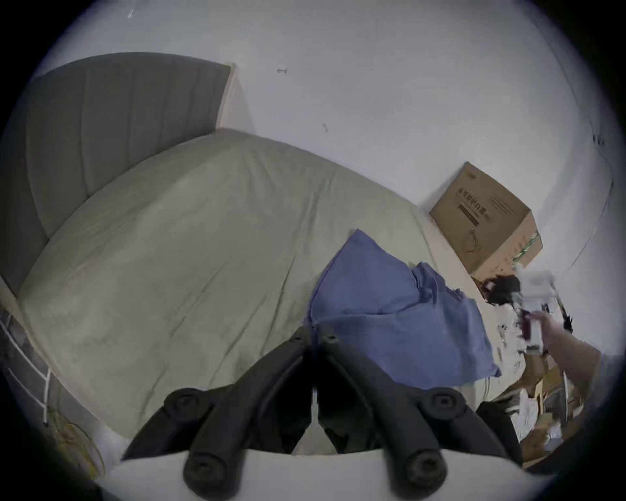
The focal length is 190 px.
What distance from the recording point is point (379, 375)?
0.199 feet

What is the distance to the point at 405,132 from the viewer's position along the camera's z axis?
831 millimetres

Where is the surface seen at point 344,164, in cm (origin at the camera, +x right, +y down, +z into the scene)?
(18.0, -50.9, 99.8)

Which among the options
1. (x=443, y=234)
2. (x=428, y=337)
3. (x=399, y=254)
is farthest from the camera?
(x=443, y=234)

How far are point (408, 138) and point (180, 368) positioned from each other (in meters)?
1.271

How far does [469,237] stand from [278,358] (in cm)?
117.1

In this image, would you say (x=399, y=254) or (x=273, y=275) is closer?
(x=273, y=275)

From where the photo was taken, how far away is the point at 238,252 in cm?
30.6

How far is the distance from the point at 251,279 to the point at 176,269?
12.3cm

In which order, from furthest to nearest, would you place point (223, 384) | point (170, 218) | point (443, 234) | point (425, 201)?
point (425, 201)
point (443, 234)
point (170, 218)
point (223, 384)

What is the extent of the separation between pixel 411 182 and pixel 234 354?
1.263m

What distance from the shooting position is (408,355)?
290 millimetres

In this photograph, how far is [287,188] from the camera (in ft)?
1.749

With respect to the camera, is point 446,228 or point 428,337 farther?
point 446,228

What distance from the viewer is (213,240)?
0.302 m

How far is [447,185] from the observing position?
1028 mm

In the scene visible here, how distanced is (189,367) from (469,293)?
917mm

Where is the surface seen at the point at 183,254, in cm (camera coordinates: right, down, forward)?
(-21.4, 0.5, 25.7)

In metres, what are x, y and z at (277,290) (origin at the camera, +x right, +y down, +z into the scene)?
(-0.057, 0.062, 0.288)

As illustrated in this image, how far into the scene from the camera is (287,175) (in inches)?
23.64

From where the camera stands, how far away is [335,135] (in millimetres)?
886

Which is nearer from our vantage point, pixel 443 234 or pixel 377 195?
pixel 377 195

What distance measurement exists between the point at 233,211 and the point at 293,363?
0.367 metres
